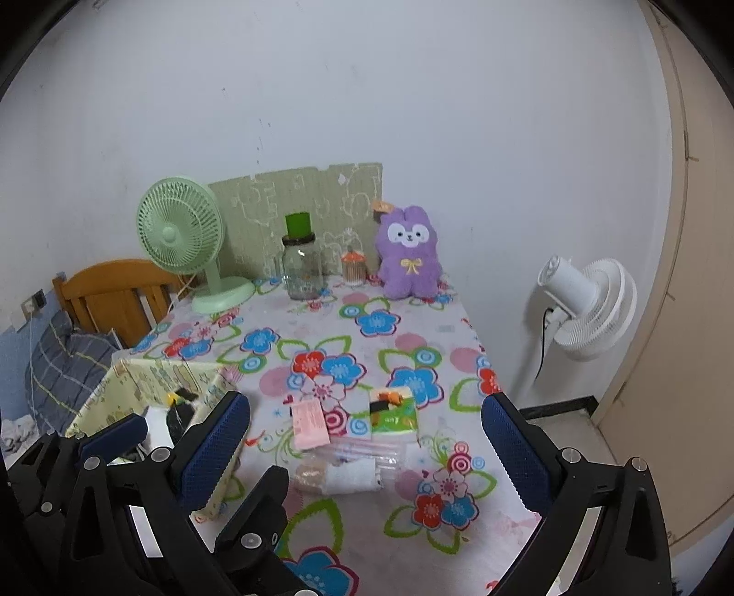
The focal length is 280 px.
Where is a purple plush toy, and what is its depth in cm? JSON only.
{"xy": [406, 239], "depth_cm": 57.9}
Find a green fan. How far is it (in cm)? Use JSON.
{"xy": [179, 218], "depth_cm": 42.9}
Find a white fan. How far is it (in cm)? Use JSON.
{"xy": [597, 296], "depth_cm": 51.3}
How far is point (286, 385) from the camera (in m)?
0.39
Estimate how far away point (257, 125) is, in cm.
53.4
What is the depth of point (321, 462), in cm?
27.0
